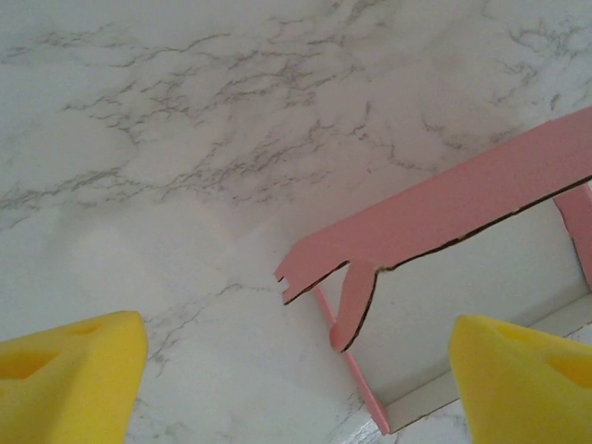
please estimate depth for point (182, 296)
Estimated at 24.2 cm.

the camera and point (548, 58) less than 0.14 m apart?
No

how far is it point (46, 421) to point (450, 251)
Somewhere around 25.5 cm.

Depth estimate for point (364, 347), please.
25.3 cm.

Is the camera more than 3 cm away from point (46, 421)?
Yes

